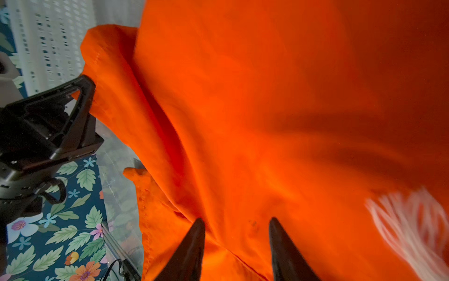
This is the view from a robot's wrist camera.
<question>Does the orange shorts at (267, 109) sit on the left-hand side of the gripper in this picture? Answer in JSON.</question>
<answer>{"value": false}</answer>
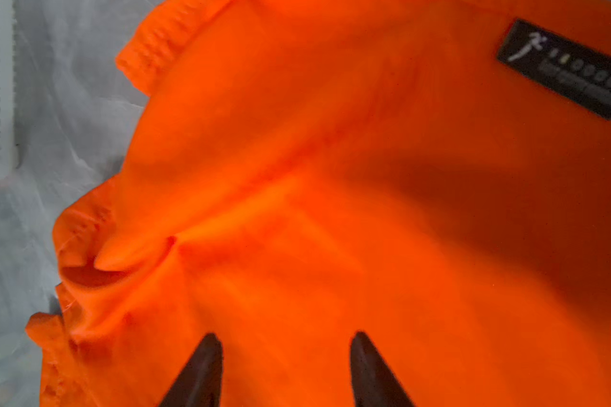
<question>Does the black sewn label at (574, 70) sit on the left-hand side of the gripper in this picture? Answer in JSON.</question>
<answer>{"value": false}</answer>
